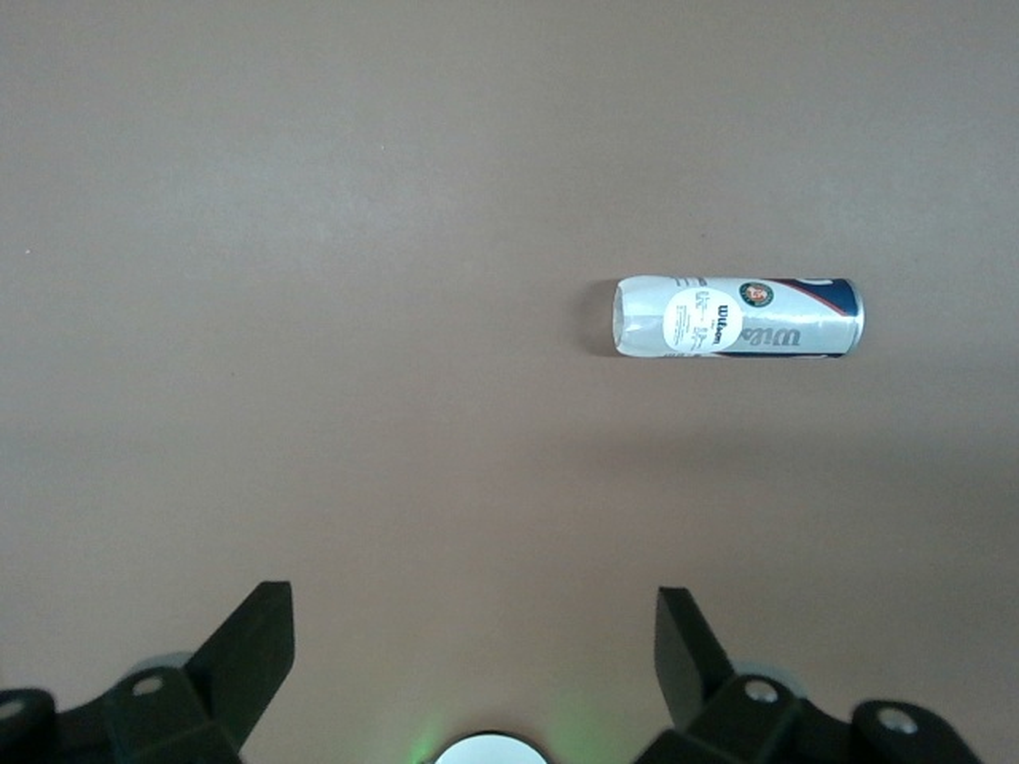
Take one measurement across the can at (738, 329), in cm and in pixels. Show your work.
Real span ≈ 7.0 cm
Endpoints: (738, 279), (738, 357)
Span in the image = 357 - 279 = 78 px
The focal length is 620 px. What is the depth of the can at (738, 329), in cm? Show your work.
Depth = focal length × real span / span in the image = 620 × 7.0 / 78 = 55.6 cm
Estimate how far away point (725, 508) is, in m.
0.65
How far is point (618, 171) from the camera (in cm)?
59.1
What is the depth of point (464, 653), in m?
0.69
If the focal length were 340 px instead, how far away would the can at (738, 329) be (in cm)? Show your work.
Depth = focal length × real span / span in the image = 340 × 7.0 / 78 = 30.5 cm
